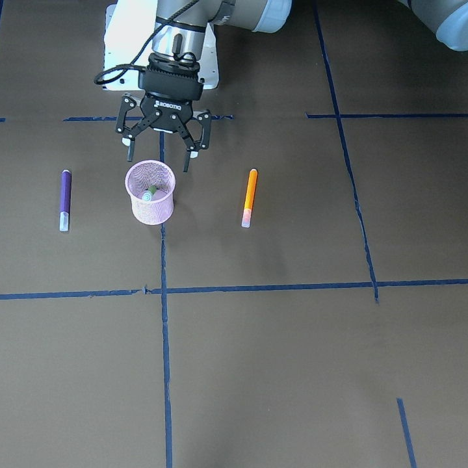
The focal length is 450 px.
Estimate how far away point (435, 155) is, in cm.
98.9
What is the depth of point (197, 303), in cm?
82.5
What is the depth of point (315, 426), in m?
0.751
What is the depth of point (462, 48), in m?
0.764
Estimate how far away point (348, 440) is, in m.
0.747
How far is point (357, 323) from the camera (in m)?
0.828
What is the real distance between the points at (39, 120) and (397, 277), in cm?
81.1
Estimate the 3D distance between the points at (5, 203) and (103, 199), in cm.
19.3
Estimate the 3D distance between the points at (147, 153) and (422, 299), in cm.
61.7
